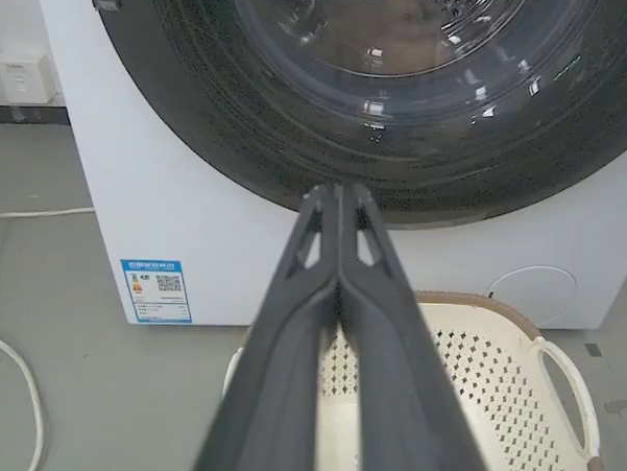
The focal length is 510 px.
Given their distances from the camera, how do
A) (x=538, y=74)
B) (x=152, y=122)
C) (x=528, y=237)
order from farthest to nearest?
(x=528, y=237)
(x=152, y=122)
(x=538, y=74)

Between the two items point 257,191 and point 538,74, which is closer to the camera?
point 538,74

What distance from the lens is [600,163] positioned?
43.7 centimetres

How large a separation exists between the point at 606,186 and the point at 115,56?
0.501 metres

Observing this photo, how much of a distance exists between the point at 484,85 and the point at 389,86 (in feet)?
0.298

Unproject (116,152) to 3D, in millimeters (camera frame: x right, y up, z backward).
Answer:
(-194, 82, -511)

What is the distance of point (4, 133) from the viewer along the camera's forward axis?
112.0 cm

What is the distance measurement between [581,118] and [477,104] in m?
0.091

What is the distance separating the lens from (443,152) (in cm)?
45.7

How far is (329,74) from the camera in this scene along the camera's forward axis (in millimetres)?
479

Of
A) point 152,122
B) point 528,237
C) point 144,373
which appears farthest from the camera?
point 144,373

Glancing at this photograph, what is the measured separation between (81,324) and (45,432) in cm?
15.2

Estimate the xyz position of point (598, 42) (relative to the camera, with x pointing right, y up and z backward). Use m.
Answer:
(0.234, 0.157, -0.385)

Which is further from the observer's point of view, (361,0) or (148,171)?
(148,171)

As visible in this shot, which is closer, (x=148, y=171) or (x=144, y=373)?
(x=148, y=171)

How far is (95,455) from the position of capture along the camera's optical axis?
59.4cm

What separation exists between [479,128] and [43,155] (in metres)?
0.928

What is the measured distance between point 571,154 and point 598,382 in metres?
0.364

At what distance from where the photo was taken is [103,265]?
0.807 metres

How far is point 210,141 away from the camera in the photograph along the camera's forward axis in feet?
1.501

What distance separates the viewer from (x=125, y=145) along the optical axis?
504 mm

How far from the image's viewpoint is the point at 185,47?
40.8 cm

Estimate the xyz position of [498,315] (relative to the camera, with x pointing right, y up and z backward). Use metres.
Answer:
(0.196, -0.085, -0.543)
